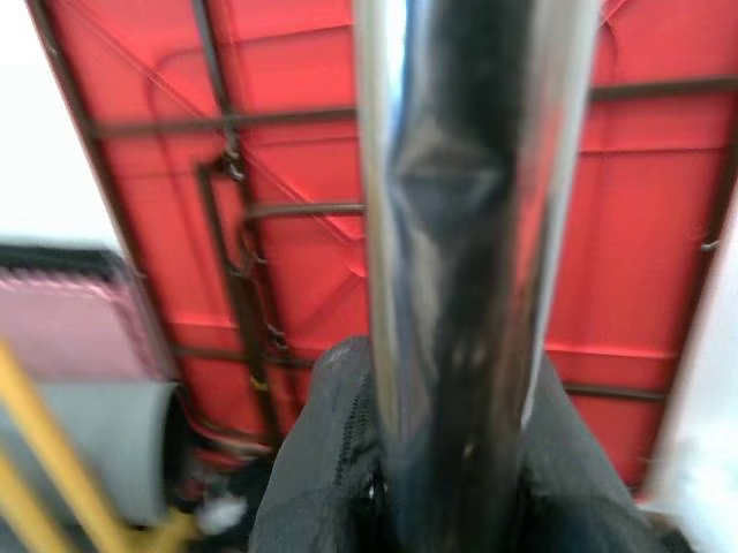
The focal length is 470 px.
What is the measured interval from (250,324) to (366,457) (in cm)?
71.0

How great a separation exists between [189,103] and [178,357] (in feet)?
1.60

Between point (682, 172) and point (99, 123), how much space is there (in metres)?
0.80

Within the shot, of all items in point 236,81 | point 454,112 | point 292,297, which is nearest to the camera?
point 454,112

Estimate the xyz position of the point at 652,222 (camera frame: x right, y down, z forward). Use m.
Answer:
(0.343, -0.060, 0.569)

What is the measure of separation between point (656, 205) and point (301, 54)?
465mm

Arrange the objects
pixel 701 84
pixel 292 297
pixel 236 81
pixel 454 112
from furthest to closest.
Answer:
pixel 292 297 > pixel 236 81 > pixel 701 84 > pixel 454 112

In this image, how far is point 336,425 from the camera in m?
0.07

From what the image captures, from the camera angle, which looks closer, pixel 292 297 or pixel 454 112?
pixel 454 112

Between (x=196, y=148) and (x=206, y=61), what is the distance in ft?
0.42

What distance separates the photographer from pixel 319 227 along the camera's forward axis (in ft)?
2.26

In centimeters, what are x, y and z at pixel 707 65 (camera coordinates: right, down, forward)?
(34.4, -21.2, 47.9)

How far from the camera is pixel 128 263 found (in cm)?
80.9

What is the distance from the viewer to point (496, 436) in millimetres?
65

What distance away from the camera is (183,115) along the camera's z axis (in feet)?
2.17

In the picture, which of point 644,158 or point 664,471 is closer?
point 644,158

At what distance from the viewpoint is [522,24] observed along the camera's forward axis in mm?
48

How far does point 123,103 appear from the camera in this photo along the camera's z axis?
68.0 cm

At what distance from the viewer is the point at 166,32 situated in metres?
0.61

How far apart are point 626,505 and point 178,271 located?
2.735ft

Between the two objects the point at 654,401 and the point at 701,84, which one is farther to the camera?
the point at 654,401

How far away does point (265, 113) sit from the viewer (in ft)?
2.04

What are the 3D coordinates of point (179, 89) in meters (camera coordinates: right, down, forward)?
(-0.263, -0.252, 0.643)
